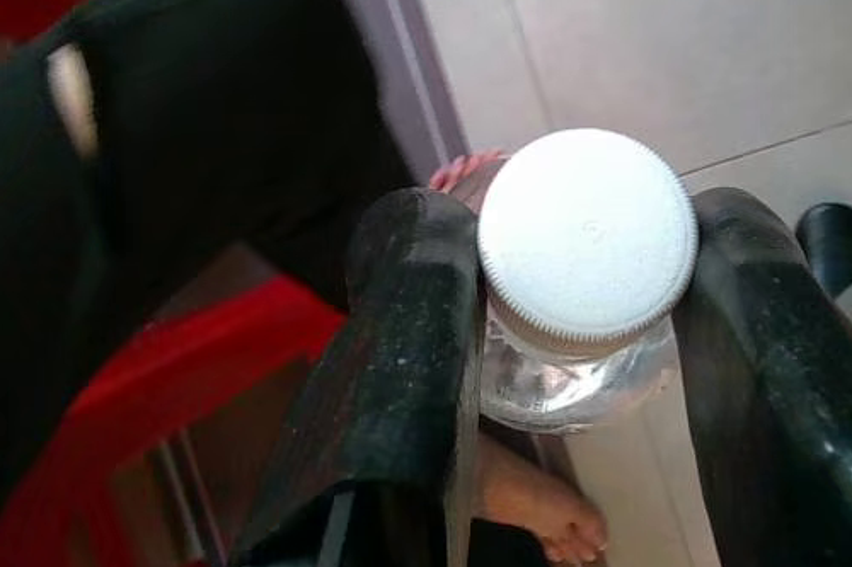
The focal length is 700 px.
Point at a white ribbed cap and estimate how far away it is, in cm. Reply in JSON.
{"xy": [587, 220], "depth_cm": 8.7}
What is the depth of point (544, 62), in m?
0.690
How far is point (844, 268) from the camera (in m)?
0.609
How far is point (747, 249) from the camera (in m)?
0.081
